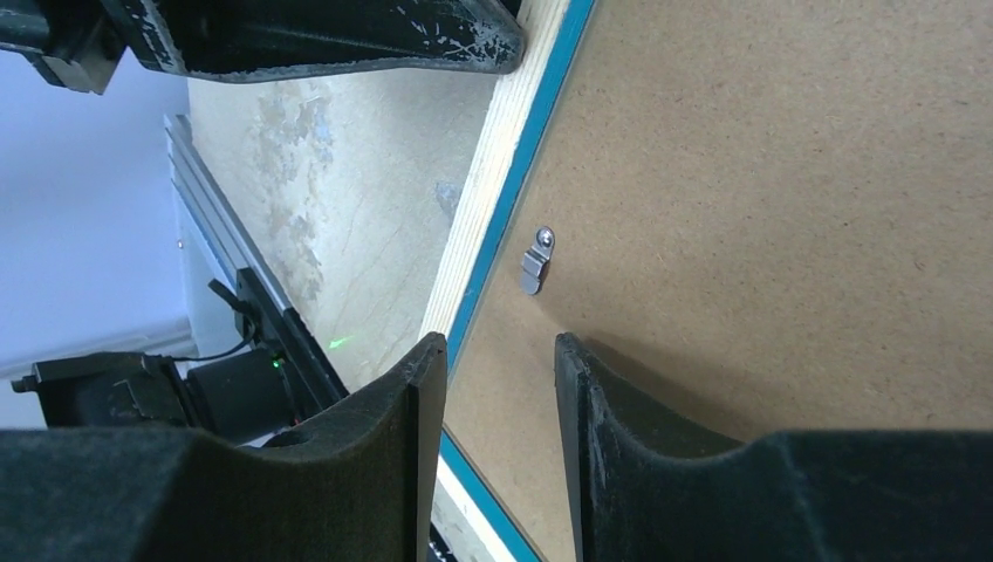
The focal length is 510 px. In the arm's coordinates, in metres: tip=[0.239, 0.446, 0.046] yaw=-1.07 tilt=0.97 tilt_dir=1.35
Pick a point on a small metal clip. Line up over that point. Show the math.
Small metal clip: at (539, 254)
Going straight down, the gripper lands at: (551, 322)
Gap right in the picture ~ -0.006 m
Gap up in the picture ~ 0.022 m
Picture right, in the arm's axes = (cos(yaw), sin(yaw)) = (cos(-1.07), sin(-1.07)) = (0.480, -0.877)
Picture up, in the arm's axes = (-sin(yaw), cos(yaw)) = (0.877, 0.480)
Move = gap right * picture right + gap up * picture up = -0.006 * (0.480, -0.877) + 0.022 * (0.877, 0.480) = (0.016, 0.016) m
New position = tip + move = (0.239, 0.446) + (0.016, 0.016) = (0.255, 0.462) m
Distance to move = sqrt(0.016**2 + 0.016**2) = 0.023 m
Lined up already (within 0.02 m)? 0.023 >= 0.02, so no
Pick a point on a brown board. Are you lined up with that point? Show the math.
Brown board: at (760, 192)
Going straight down, the gripper lands at: (551, 322)
Gap right in the picture ~ 0.059 m
Gap up in the picture ~ 0.047 m
Picture right, in the arm's axes = (cos(yaw), sin(yaw)) = (cos(-1.07), sin(-1.07)) = (0.480, -0.877)
Picture up, in the arm's axes = (-sin(yaw), cos(yaw)) = (0.877, 0.480)
Move = gap right * picture right + gap up * picture up = 0.059 * (0.480, -0.877) + 0.047 * (0.877, 0.480) = (0.070, -0.029) m
New position = tip + move = (0.239, 0.446) + (0.070, -0.029) = (0.309, 0.417) m
Distance to move = sqrt(0.070**2 + (-0.029)**2) = 0.076 m
Lined up (within 0.02 m)? 0.076 >= 0.02, so no
